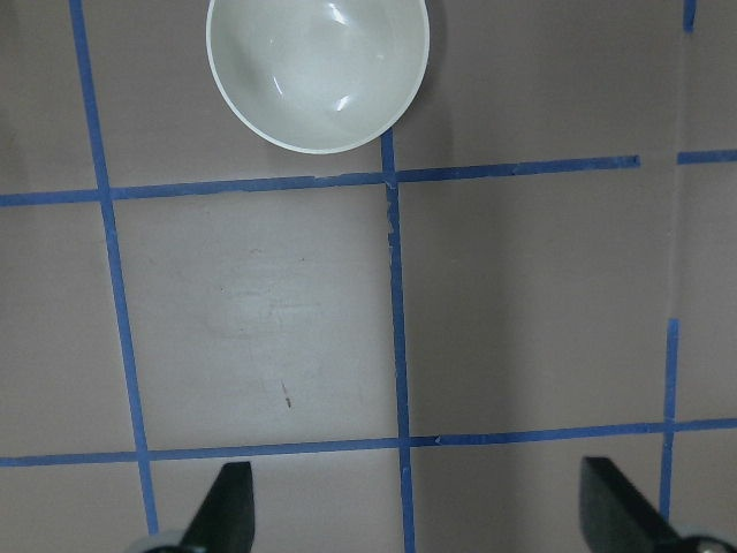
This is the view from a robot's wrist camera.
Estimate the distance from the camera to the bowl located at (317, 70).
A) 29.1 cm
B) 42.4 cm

B

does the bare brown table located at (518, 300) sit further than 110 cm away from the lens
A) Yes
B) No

B

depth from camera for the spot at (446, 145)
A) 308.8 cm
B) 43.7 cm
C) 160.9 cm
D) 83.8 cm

B

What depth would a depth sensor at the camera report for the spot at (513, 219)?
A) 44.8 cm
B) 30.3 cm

A

